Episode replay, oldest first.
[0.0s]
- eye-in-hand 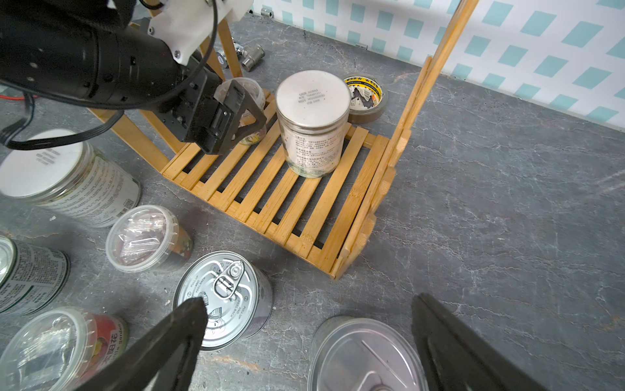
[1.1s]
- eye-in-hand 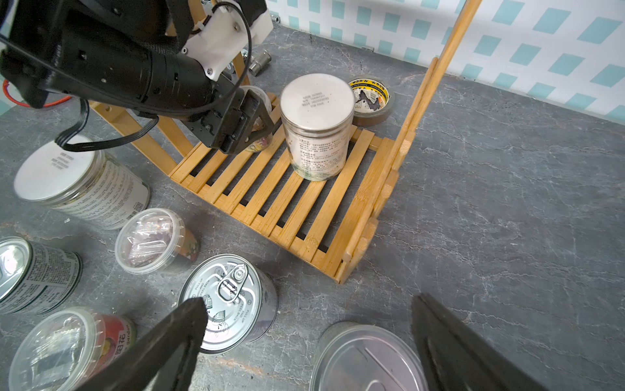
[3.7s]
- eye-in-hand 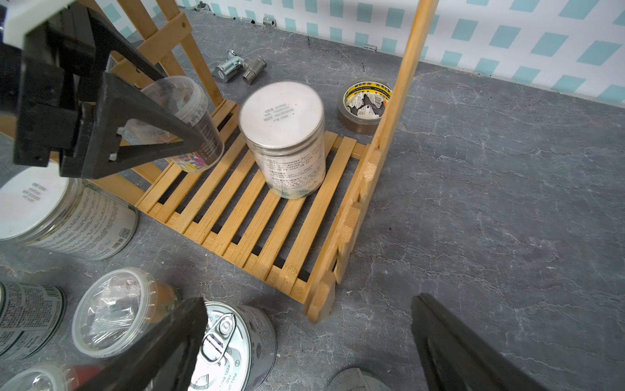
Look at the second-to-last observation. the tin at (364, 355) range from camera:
144 mm.
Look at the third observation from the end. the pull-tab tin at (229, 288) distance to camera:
197 mm.
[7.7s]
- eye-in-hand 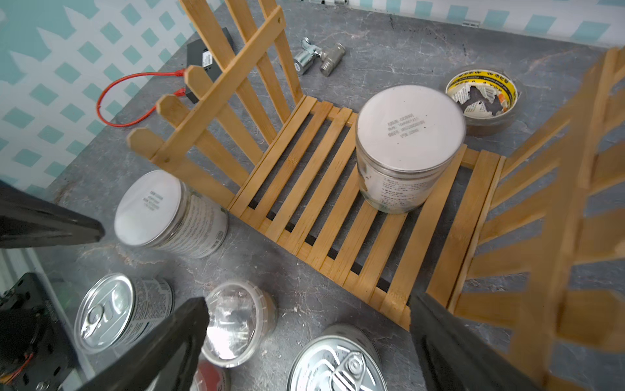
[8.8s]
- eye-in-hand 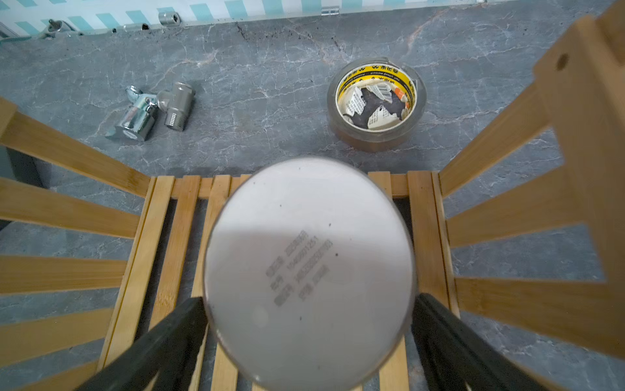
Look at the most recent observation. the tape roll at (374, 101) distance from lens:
237 mm.
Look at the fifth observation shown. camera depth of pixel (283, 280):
87 mm.
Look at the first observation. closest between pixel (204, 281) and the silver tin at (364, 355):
The silver tin at (364, 355).
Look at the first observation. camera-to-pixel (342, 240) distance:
278 mm.
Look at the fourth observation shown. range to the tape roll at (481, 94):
304 mm.
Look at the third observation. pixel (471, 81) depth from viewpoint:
381 mm.
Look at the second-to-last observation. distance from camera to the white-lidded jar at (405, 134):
184 mm.
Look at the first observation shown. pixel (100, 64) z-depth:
149 mm.
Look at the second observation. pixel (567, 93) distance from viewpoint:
402 mm.
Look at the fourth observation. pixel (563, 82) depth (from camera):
297 mm.
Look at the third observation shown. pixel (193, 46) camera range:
283 mm.
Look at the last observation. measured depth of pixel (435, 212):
189 mm.
